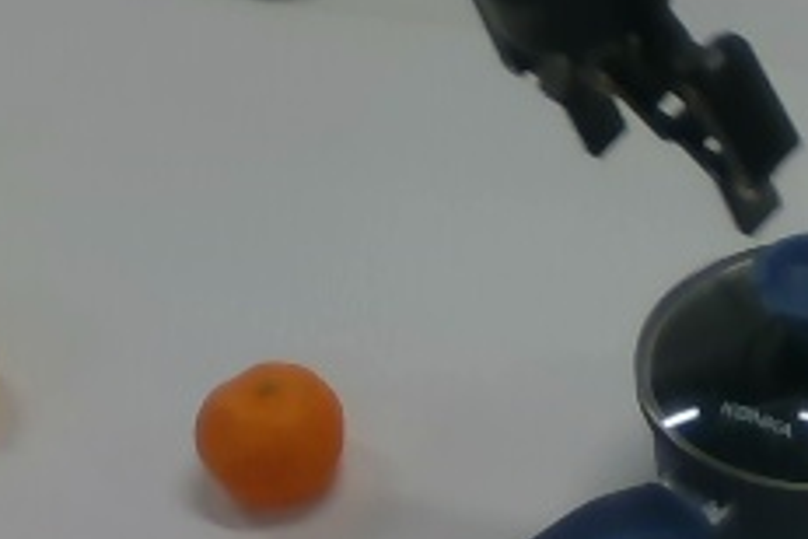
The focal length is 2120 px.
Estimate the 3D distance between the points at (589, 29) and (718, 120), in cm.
5.8
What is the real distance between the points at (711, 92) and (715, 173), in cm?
5.4
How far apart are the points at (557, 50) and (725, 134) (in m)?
0.069
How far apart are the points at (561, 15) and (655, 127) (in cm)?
7.0
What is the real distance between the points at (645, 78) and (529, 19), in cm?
5.5
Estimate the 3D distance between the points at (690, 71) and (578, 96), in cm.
12.6
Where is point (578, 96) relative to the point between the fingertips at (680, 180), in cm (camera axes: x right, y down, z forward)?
-4.2, -3.5, 1.0
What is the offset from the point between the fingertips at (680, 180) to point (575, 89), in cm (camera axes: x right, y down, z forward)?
-4.3, -3.8, 0.9
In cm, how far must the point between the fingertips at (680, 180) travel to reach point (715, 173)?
6.9
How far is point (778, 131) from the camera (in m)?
0.798
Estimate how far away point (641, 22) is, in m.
0.786
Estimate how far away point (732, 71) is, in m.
0.778
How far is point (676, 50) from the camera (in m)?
0.790
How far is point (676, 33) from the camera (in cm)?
79.7
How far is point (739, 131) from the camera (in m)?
0.787
